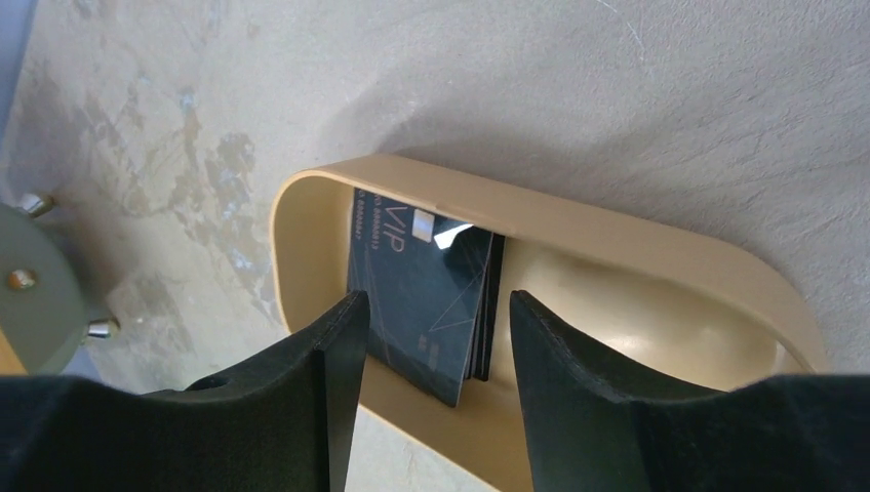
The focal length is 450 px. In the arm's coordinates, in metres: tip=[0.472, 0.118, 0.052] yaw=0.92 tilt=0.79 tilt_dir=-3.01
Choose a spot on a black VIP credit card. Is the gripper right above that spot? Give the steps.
Black VIP credit card: at (418, 265)
Spot straight below the gripper: (460, 285)
Gap right in the image ≈ -0.017 m
Gap up in the image ≈ 0.003 m
Image right, in the arm's axes = (cos(yaw), sin(yaw)) = (cos(0.92), sin(0.92)) = (0.606, 0.796)
Image up, in the arm's axes = (-sin(yaw), cos(yaw)) = (-0.796, 0.606)
Move = gap right * image right + gap up * image up = -0.017 * (0.606, 0.796) + 0.003 * (-0.796, 0.606) = (-0.013, -0.012) m
Goal = tip + move = (0.472, 0.118) + (-0.013, -0.012) = (0.459, 0.106) m
Length of the move = sqrt((-0.013)^2 + (-0.012)^2) = 0.018 m
Lined up (within 0.02 m)? 0.018 < 0.02, so yes
